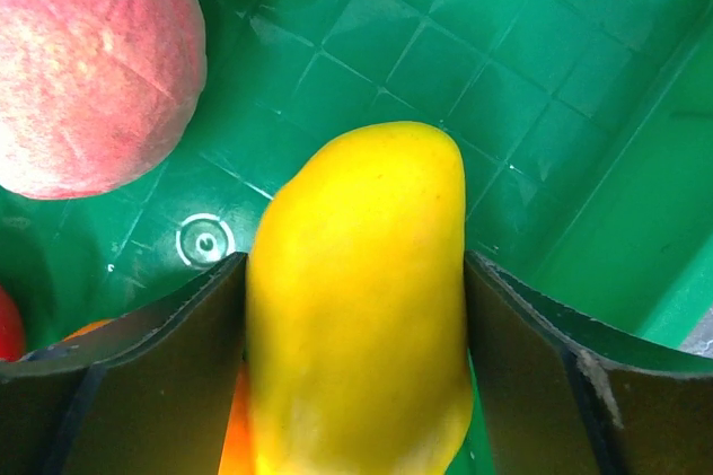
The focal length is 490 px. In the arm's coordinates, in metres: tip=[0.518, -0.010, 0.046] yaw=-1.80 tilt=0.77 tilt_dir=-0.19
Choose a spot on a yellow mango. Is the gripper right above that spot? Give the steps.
Yellow mango: at (358, 307)
Going straight down, the gripper lands at: (356, 262)
Gap right in the picture ≈ 0.002 m
Gap up in the picture ≈ -0.004 m
Picture right, in the arm's axes = (cos(yaw), sin(yaw)) = (cos(-1.80), sin(-1.80)) = (-0.227, -0.974)
Picture up, in the arm's axes = (-sin(yaw), cos(yaw)) = (0.974, -0.227)
Move = gap right × picture right + gap up × picture up = 0.002 × (-0.227, -0.974) + (-0.004) × (0.974, -0.227) = (-0.004, -0.001) m
New position = tip + move = (0.518, -0.010) + (-0.004, -0.001) = (0.514, -0.011) m
Length of the move = √((-0.004)² + (-0.001)²) = 0.004 m
Lined up (within 0.02 m)? 0.004 < 0.02, so yes
